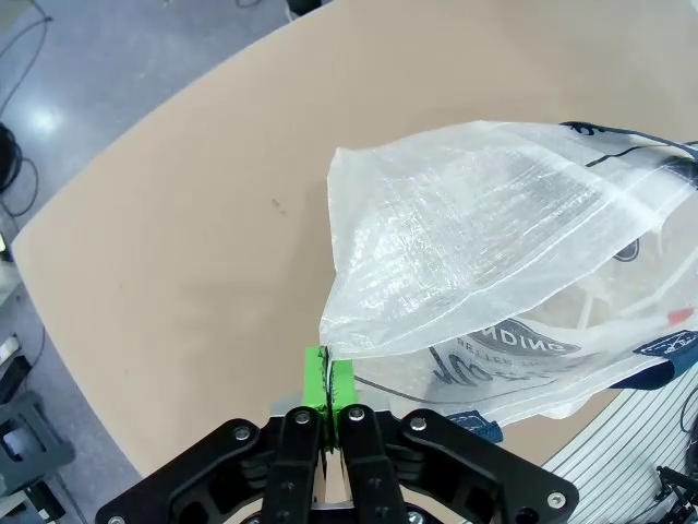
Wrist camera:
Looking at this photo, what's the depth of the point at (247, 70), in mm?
Approx. 383 mm.
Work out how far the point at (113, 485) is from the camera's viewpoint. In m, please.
Approx. 1.239 m.
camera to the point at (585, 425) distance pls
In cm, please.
Approx. 40.2 cm.
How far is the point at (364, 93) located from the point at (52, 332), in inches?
Approx. 17.9 in.
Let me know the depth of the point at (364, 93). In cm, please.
Approx. 39.0 cm.
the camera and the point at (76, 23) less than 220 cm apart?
Yes.
